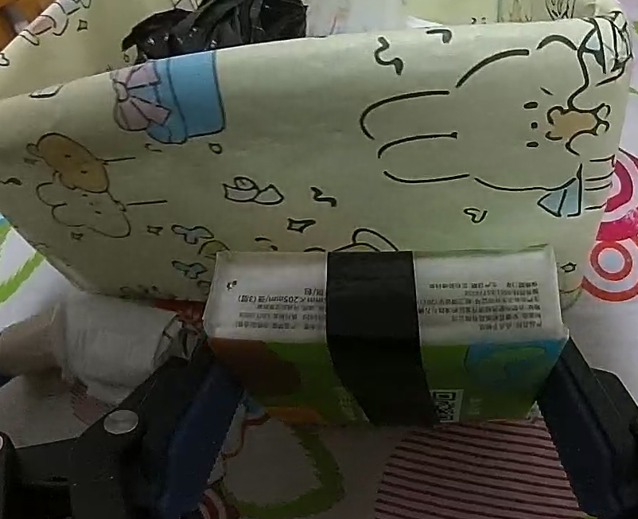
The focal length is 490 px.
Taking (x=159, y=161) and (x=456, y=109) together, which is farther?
(x=159, y=161)

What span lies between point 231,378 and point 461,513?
0.234 feet

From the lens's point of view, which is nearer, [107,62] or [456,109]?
[456,109]

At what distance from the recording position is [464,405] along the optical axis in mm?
108

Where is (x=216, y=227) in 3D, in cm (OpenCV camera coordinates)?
(-2.8, -0.8, 13.2)

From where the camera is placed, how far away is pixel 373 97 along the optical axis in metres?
0.088

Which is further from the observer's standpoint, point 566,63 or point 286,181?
point 286,181

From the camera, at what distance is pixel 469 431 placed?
131mm

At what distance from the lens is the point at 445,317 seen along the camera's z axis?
90 millimetres

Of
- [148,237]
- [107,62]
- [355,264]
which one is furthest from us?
[107,62]

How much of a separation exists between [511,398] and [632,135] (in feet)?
0.474

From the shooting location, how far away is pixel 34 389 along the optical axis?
0.574ft

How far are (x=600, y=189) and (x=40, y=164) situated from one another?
14.5 centimetres

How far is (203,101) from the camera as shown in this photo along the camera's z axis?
9.4 cm

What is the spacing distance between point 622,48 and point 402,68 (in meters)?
0.042

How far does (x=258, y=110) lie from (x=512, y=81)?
0.050 m

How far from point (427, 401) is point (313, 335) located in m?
0.034

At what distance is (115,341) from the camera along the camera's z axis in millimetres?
159

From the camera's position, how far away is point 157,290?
0.169 m

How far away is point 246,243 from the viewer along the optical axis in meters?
0.136

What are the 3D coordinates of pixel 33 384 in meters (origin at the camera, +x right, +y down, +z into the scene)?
(-0.121, 0.055, 0.177)

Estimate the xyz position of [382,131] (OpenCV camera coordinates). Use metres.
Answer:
(0.012, -0.026, 0.095)

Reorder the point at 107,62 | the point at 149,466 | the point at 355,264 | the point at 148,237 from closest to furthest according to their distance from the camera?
the point at 149,466 → the point at 355,264 → the point at 148,237 → the point at 107,62
